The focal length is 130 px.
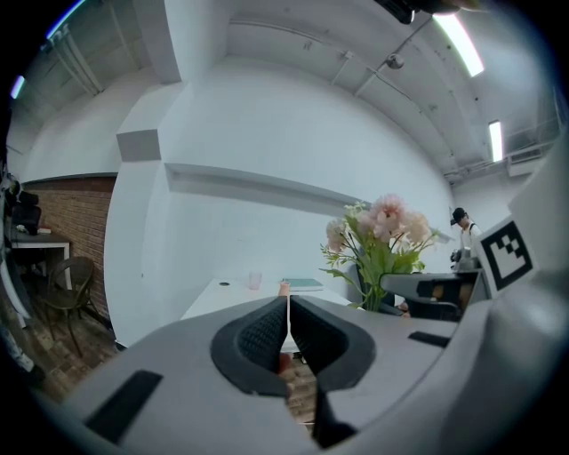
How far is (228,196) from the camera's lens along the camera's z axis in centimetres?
91.2

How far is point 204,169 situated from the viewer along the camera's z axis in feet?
2.546

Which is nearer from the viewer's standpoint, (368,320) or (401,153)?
(368,320)

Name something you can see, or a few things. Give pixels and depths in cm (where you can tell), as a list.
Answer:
- person [460,233]
- flowers [378,231]: 16.8 cm

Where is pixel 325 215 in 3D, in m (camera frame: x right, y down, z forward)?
(0.337, -0.100, 1.106)

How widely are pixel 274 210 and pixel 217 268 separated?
58.8 cm

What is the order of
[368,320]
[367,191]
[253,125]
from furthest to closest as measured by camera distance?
[367,191]
[253,125]
[368,320]

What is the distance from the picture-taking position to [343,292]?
109.4 centimetres

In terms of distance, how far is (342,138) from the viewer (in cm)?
106.3

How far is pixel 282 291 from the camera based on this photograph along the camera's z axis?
0.546 metres

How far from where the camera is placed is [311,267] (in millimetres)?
1032

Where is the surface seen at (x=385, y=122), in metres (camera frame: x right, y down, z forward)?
(1.462, -1.551, 1.393)

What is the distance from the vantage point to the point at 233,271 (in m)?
0.877

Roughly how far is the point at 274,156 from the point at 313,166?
297 millimetres

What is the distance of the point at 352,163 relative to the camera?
1.055 metres

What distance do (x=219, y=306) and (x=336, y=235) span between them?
575 millimetres

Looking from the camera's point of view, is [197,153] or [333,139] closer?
[197,153]

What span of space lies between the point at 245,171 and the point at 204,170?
0.986 feet
